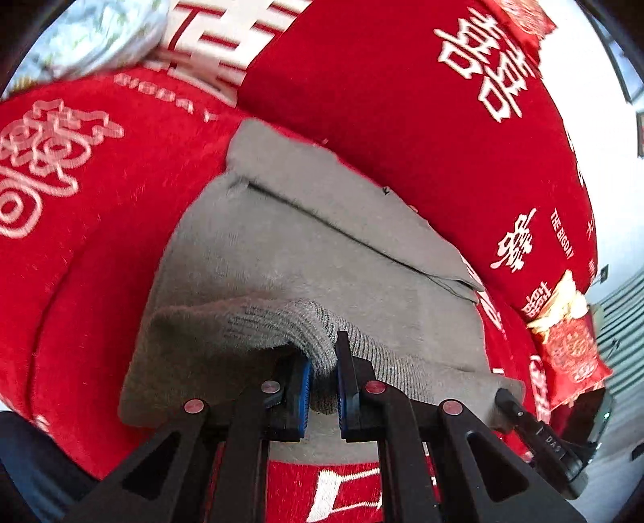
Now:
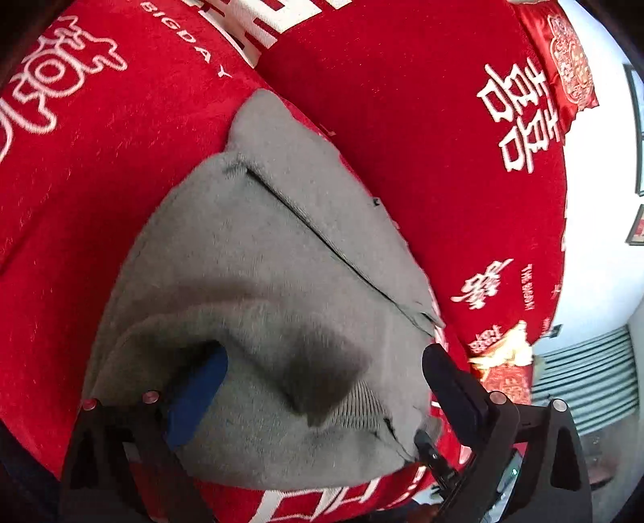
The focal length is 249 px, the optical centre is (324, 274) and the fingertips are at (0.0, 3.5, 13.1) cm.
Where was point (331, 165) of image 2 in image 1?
[330, 167]
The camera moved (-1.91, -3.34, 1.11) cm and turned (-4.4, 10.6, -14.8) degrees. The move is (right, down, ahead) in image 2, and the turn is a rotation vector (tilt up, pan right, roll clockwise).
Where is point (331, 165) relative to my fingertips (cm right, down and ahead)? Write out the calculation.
Match in image 1: (330, 167)
Lens distortion: small
Corrected for the turn = (330, 167) rotated by (4.4, -10.6, 14.8) degrees = (314, 143)
Disparity in y = 143 - 165 = -22 px
Pixels from centre = 143 - 274 = -131 px
Depth = (focal length × move down - pixels from centre × move ahead) / disparity = (249 × (-3.34) - (-131) × 1.11) / (-22) = (-831.66 - (-145.41)) / (-22) = -686.25 / (-22) = 31.2 cm
Right of the camera ≈ 1.1 cm
Down from the camera ≈ -14.6 cm
Offset = (right, down, depth) - fingertips = (1.1, -14.6, 31.2) - (0.0, 3.5, 13.1) = (1.1, -18.1, 18.1) cm
Would the fingertips close on that exact spot? no
